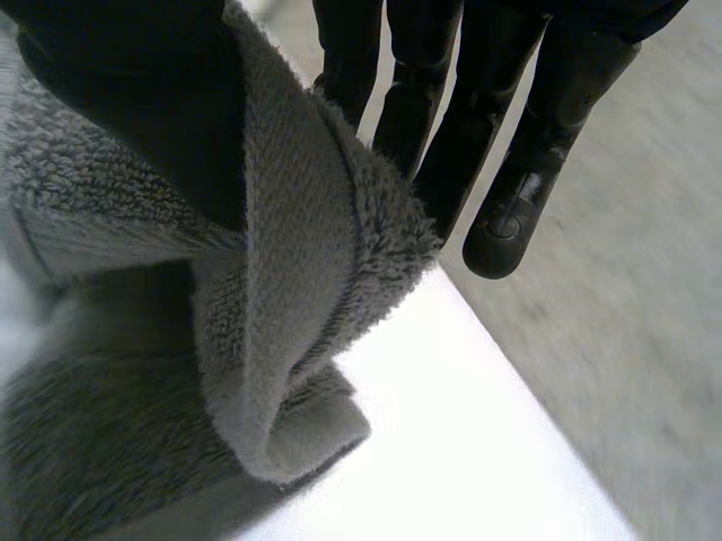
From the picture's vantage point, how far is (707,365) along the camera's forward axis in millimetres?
513

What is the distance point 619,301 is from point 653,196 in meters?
0.138

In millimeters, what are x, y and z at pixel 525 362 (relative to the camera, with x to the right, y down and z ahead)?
(232, 132, 611)

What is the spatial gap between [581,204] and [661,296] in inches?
5.91

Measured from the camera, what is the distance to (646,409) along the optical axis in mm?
538

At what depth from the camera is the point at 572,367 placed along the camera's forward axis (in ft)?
1.909

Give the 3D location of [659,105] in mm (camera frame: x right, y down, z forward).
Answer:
(382, -204, 556)

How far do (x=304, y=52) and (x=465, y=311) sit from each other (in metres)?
0.585

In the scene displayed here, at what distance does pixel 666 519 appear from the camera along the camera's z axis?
0.520 metres

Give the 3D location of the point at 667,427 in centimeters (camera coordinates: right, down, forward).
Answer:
(37.1, 19.3, 52.7)

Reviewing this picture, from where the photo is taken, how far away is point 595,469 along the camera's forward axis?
55.9cm

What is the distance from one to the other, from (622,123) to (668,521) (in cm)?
49.2

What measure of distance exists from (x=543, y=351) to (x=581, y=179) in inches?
9.33

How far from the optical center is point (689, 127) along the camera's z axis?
53.9 cm

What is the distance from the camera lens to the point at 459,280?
2.180 ft

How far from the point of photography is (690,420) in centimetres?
51.6

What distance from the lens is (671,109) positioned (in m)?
0.550

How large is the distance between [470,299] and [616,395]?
0.219m
